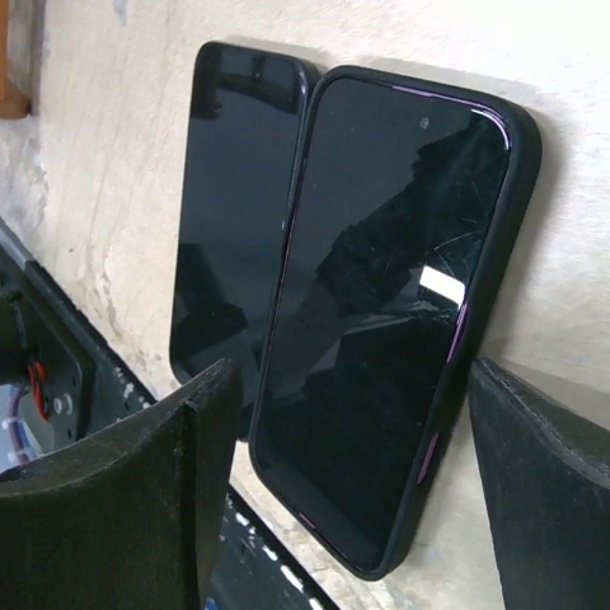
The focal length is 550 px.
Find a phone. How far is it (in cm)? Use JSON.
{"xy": [420, 159], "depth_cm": 14.3}
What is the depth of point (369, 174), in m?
0.155
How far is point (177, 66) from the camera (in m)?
0.238
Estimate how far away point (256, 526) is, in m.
0.238
